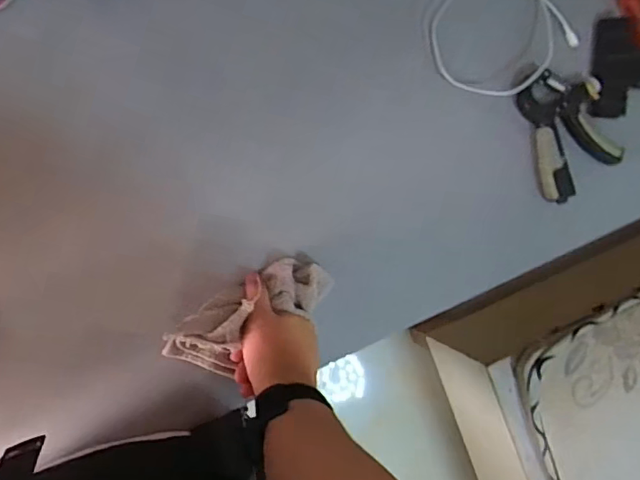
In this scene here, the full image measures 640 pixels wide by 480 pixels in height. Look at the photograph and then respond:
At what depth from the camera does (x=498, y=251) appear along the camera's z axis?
69.8 cm

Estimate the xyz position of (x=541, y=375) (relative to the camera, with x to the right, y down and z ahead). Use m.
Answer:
(0.415, 0.254, 1.001)

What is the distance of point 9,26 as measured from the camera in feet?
1.656

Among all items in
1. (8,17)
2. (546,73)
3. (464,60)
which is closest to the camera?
(8,17)

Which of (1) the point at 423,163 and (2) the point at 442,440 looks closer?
(1) the point at 423,163

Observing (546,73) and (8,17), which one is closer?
(8,17)

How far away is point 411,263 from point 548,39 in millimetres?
343

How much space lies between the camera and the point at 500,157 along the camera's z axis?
26.88 inches

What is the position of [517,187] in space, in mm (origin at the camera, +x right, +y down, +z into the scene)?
(250, -67, 675)

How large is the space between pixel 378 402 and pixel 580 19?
123.1 cm

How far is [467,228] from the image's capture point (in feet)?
2.393

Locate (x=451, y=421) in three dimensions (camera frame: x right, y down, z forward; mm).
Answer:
(338, 470, 1367)

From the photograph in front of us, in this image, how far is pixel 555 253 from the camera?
65.2cm

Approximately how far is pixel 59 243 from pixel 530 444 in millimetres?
926

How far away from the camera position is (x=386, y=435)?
1598 mm

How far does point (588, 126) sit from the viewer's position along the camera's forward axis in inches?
25.62

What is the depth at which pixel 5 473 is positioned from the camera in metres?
0.345

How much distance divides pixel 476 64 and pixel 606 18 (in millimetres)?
164

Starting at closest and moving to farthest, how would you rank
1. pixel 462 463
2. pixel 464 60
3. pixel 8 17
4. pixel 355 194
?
1. pixel 8 17
2. pixel 464 60
3. pixel 355 194
4. pixel 462 463

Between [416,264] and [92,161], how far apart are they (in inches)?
18.56

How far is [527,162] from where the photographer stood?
2.165 ft

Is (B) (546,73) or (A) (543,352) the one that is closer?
(B) (546,73)

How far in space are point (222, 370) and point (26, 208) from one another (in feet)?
0.880
